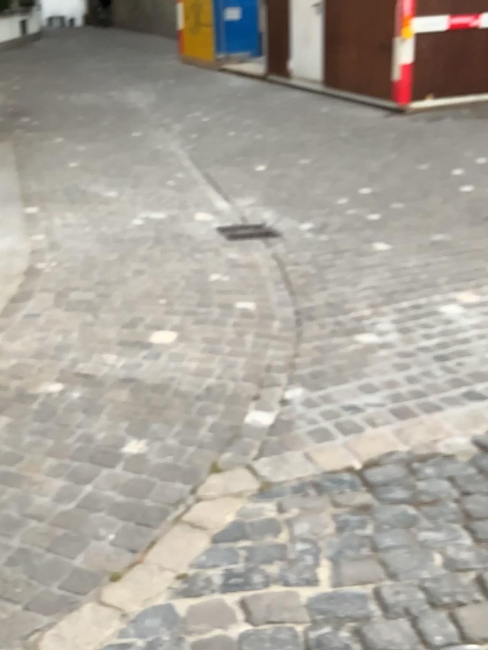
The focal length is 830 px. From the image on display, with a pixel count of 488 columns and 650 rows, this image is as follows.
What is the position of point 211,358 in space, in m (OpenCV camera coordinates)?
(-0.15, 0.15, 3.72)

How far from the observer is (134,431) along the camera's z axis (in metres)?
3.10

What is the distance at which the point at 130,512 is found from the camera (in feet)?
8.59

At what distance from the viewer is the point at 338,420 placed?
322 centimetres

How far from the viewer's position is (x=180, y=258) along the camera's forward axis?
195 inches

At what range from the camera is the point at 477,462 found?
2895 mm

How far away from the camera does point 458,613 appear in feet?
7.16

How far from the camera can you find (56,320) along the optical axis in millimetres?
4085

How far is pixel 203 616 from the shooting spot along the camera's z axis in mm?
2179

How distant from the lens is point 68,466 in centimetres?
285

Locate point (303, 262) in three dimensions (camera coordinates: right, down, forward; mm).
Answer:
(354, -372, 4934)

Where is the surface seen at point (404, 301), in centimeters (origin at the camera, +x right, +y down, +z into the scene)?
(84, -13, 436)

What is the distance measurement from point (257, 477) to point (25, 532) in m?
0.79

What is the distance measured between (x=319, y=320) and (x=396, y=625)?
214cm

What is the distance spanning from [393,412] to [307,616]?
4.03ft

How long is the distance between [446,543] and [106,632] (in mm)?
1021
